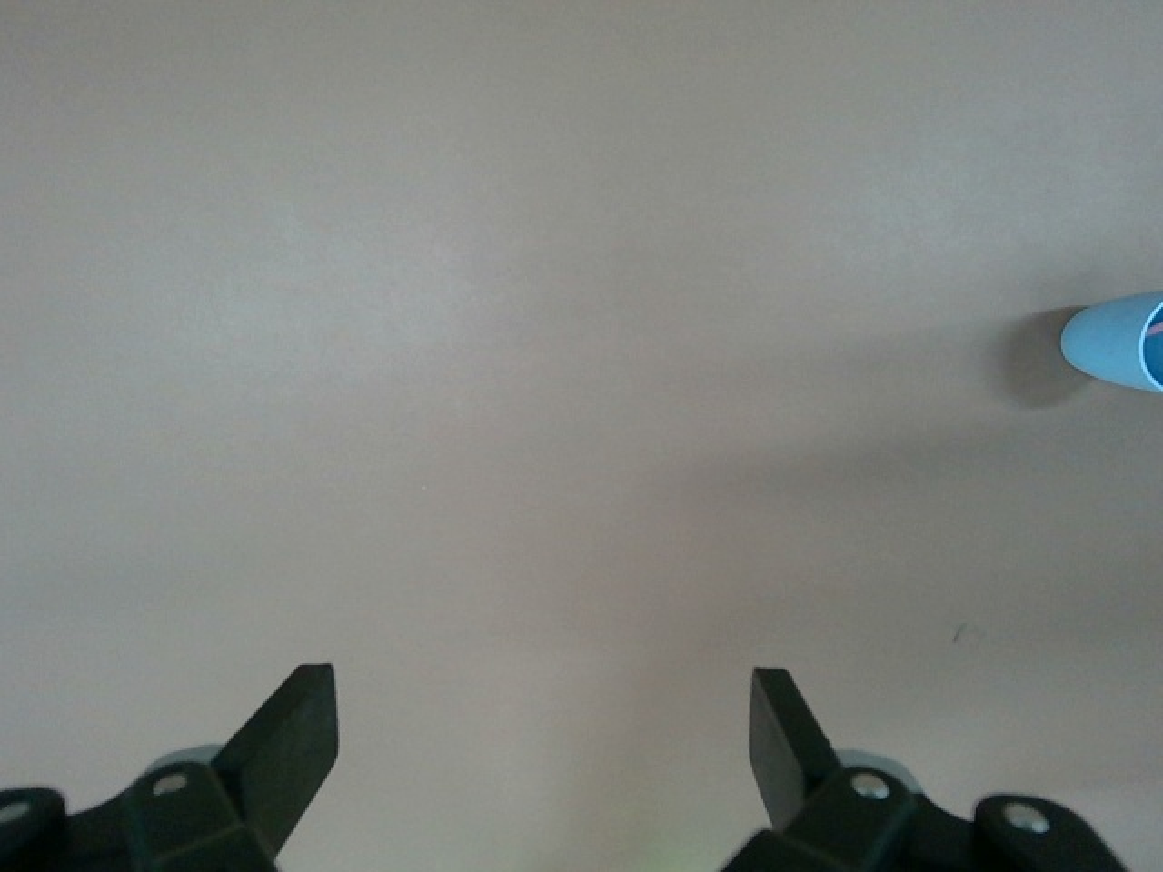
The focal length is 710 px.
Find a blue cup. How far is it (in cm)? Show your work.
Location: (1118, 342)
Endpoints: (1111, 300), (1111, 382)
Span in the image = 382 - 300 = 82 px
True span: about 6.4 cm
Distance = focal length * true span / span in the image = 710 * 6.4 / 82 = 55.4 cm
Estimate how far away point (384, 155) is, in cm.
56.7
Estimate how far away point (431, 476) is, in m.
0.61
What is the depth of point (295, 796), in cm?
13.3
